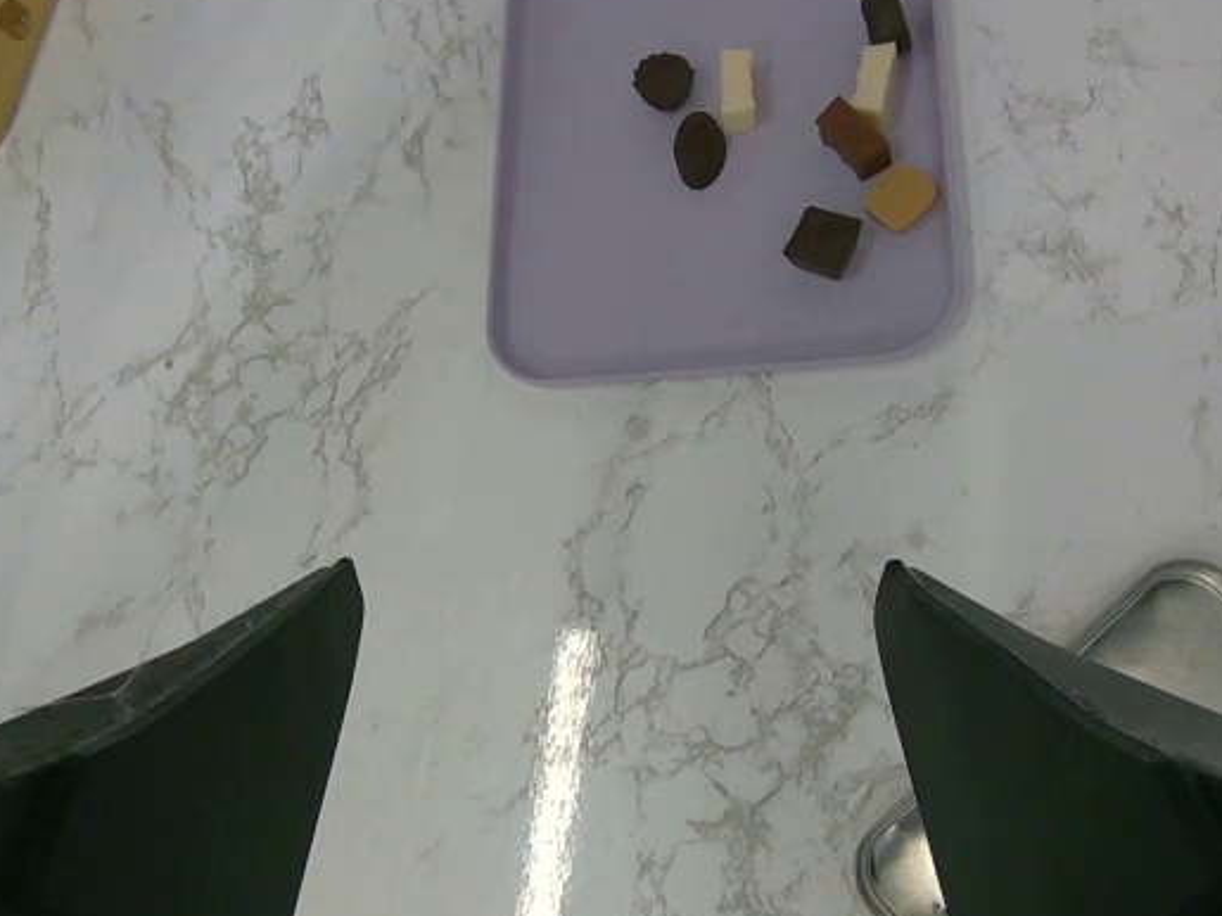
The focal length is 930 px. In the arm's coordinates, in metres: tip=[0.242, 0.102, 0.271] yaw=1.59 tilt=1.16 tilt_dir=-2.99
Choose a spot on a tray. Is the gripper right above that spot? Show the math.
Tray: at (625, 274)
Going straight down, the gripper lands at: (796, 673)
Gap right in the picture ≈ -0.071 m
Gap up in the picture ≈ 0.191 m
Picture right, in the arm's axes = (cos(yaw), sin(yaw)) = (cos(1.59), sin(1.59)) = (-0.019, 1.000)
Picture up, in the arm's axes = (-sin(yaw), cos(yaw)) = (-1.000, -0.019)
Move = gap right × picture right + gap up × picture up = -0.071 × (-0.019, 1.000) + 0.191 × (-1.000, -0.019) = (-0.190, -0.075) m
Goal = tip + move = (0.242, 0.102) + (-0.190, -0.075) = (0.052, 0.027) m
Distance to move = √((-0.190)² + (-0.075)²) = 0.204 m
Lined up (within 0.02 m)? 0.204 ≥ 0.02, so no
